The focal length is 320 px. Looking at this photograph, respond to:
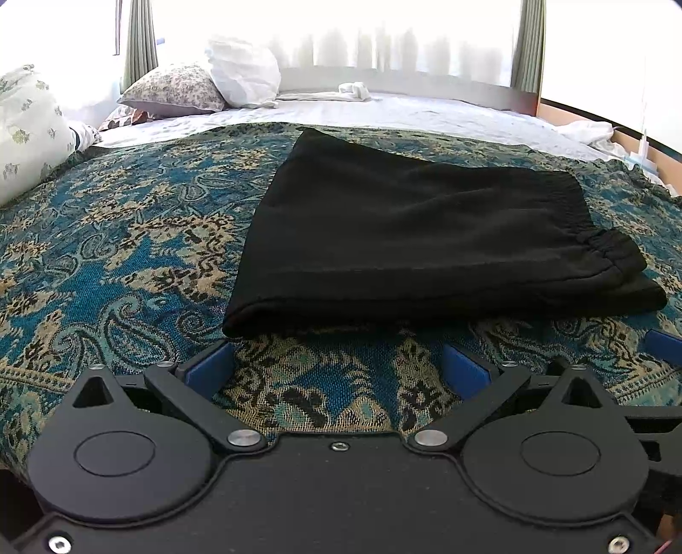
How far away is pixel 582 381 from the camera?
0.070 metres

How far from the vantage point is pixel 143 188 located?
0.335m

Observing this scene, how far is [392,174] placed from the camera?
0.966ft

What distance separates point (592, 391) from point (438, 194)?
0.227 m

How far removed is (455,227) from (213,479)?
0.707 feet

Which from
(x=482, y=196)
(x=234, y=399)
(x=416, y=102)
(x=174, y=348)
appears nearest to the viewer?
(x=234, y=399)

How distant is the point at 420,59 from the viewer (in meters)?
1.420

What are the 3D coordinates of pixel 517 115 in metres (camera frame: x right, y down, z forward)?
(0.900, -0.773, 1.290)

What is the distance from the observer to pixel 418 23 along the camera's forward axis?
1299mm

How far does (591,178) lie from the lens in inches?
18.55

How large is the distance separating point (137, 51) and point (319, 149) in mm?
1704

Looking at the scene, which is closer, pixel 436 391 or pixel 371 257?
pixel 436 391

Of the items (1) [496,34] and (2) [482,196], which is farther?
(1) [496,34]

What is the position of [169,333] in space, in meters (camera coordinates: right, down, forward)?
(-0.092, 0.036, 0.152)

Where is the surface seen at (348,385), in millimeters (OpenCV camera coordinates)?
(4, 51, 133)

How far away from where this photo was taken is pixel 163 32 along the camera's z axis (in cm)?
120.2

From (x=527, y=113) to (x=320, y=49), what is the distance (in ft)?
4.074

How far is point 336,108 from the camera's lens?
922mm

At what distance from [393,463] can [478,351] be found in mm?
116

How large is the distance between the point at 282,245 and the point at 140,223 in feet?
0.569

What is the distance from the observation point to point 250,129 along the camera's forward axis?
56.1cm

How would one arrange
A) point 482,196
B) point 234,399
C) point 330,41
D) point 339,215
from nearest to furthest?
point 234,399 < point 339,215 < point 482,196 < point 330,41

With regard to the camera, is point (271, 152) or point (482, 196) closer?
point (482, 196)
